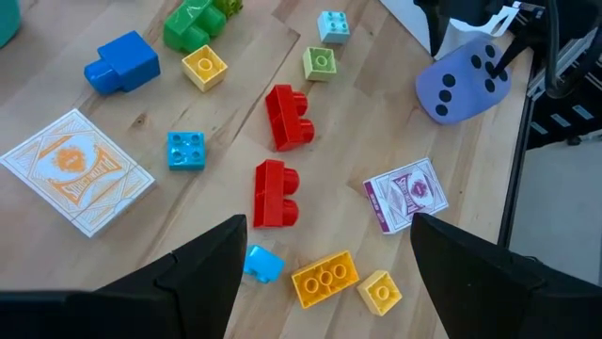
vertically in the picture, does the green plastic block near [318, 56] go down or up to reach the yellow block near [379, 292]? down
gripper close to the yellow block near [379, 292]: should it move right or left to back off? left
If the gripper has to reach the orange plastic block near [324, 277], which way should it move vertically in the image, up or down? down
